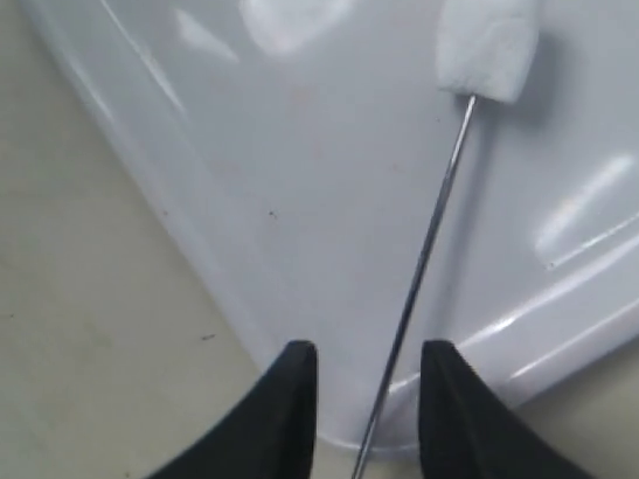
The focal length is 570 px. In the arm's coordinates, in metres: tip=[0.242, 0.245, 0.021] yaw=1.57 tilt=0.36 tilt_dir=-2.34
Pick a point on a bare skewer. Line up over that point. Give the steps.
Bare skewer: at (426, 242)
Where the gripper would land: (398, 340)
Gap right in the picture ≈ 0.007 m
Gap up in the picture ≈ 0.026 m
Picture right, in the arm's axes = (cos(yaw), sin(yaw)) = (cos(1.57), sin(1.57)) = (0.001, 1.000)
Picture up, in the arm's axes = (-sin(yaw), cos(yaw)) = (-1.000, 0.001)
Move = gap right × picture right + gap up × picture up = 0.007 × (0.001, 1.000) + 0.026 × (-1.000, 0.001) = (-0.026, 0.007) m
New position = tip + move = (0.242, 0.245) + (-0.026, 0.007) = (0.216, 0.252) m
Distance to move = √((-0.026)² + 0.007²) = 0.027 m
Lined up before the move (within 0.02 m)? 0.027 ≥ 0.02, so no
